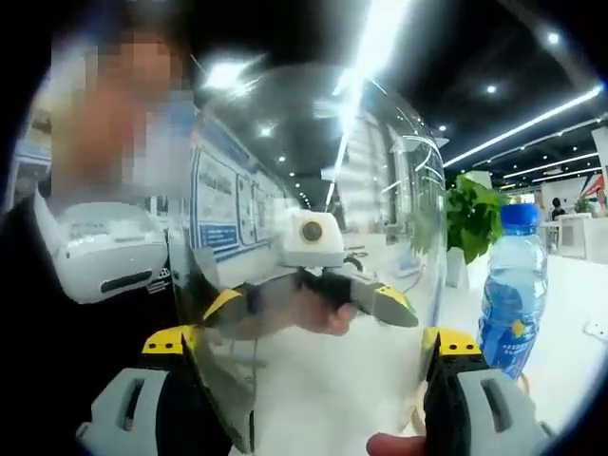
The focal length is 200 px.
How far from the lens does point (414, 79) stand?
5.942ft

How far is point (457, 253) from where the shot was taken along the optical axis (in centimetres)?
44.9

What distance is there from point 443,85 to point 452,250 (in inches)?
111.84

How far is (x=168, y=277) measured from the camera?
29.5cm

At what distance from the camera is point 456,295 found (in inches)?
16.90

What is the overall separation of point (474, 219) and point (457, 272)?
17.3 cm

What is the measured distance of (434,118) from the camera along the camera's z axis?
99.75 inches

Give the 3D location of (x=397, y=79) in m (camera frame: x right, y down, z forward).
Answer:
(1.141, -2.057, 1.903)

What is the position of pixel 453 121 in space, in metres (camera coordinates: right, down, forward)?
(2.469, -1.965, 2.437)

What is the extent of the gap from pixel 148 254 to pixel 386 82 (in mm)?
3000

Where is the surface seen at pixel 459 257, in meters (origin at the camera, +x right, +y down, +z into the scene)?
(0.410, 0.067, 0.448)

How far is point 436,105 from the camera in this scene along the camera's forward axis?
221.7 cm

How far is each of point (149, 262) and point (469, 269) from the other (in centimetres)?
69.9

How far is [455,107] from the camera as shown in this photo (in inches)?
82.67

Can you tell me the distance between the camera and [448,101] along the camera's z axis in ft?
6.61

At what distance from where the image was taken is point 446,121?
249.9 centimetres
